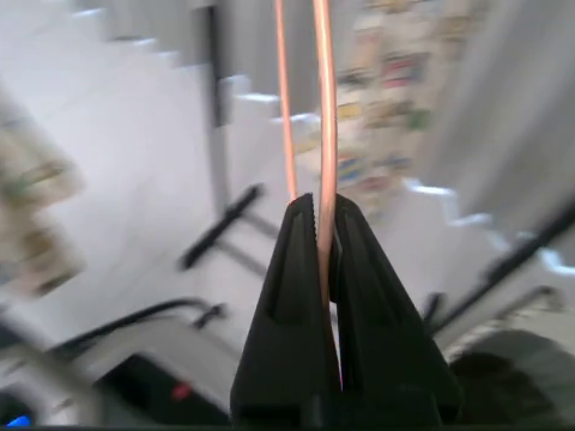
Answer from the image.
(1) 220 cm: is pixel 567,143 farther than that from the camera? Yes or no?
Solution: No.
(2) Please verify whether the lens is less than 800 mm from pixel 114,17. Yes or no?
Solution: No.
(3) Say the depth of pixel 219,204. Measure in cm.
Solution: 136.2 cm.
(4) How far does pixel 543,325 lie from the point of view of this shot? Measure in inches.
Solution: 33.0 in.
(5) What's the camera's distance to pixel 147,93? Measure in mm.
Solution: 1638 mm.
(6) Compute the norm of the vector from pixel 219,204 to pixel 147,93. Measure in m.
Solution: 0.657 m.
